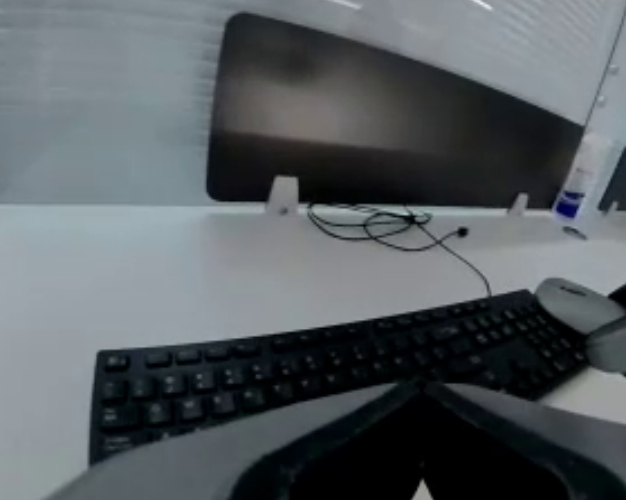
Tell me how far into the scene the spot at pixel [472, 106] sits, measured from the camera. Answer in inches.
19.5 in.

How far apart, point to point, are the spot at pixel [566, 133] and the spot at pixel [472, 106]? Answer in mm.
323 mm.

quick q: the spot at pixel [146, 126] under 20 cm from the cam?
No.

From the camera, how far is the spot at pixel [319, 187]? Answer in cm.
50.0 cm.

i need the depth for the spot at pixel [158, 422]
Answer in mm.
197 mm.

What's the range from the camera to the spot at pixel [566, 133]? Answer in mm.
595 mm.

